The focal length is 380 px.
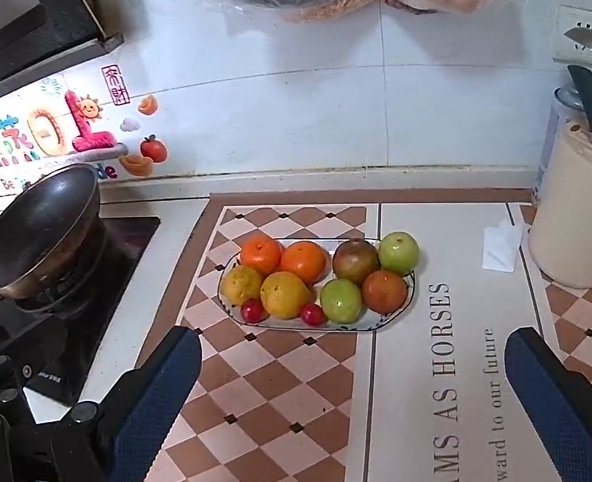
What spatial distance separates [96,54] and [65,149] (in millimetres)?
353

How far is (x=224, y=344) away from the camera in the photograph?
51.6 cm

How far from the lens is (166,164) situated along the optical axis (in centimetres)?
73.1

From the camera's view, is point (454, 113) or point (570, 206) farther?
point (454, 113)

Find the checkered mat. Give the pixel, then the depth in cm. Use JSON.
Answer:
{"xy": [261, 397], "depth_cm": 45.0}

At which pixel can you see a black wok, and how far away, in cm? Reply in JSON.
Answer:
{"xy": [43, 229], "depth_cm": 66.9}

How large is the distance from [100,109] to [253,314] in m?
0.50

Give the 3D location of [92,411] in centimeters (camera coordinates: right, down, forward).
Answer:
(-5.1, 4.1, 7.8)

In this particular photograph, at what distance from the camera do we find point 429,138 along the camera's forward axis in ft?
1.94

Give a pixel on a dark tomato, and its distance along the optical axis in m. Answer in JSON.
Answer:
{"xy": [355, 260], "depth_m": 0.496}

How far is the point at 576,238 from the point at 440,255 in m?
0.21

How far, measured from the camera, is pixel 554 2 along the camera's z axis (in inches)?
14.61

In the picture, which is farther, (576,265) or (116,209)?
(116,209)

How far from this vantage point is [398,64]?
51.0cm

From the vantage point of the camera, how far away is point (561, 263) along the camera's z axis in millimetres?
441

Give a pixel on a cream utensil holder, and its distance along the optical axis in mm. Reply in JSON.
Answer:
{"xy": [591, 216], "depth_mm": 371}

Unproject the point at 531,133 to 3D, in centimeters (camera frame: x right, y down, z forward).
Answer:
(39.0, -17.9, 53.6)

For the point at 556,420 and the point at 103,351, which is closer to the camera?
the point at 556,420

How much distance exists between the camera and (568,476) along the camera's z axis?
0.06 metres

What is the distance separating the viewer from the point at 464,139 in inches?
22.75

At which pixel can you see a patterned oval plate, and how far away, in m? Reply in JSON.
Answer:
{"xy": [396, 308], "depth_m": 0.463}

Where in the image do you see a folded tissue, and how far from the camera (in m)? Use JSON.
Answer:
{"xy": [501, 245], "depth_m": 0.506}

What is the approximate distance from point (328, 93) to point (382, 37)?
0.410 ft
